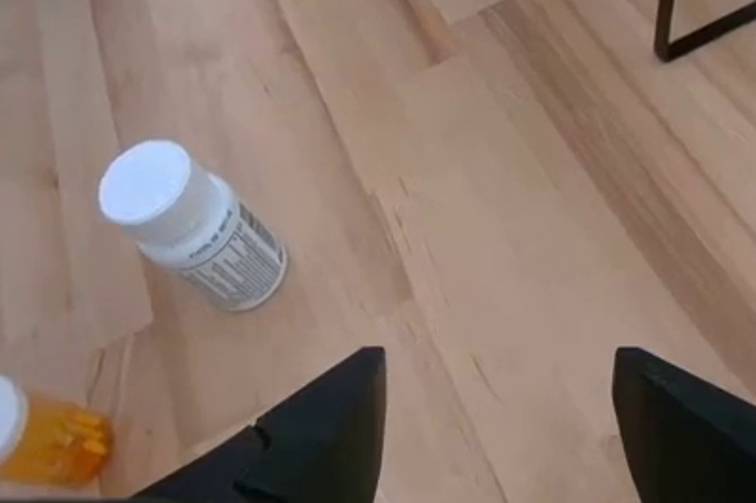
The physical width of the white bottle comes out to 4.7 cm.
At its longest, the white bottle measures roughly 9.8 cm.
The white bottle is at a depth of 25.9 cm.
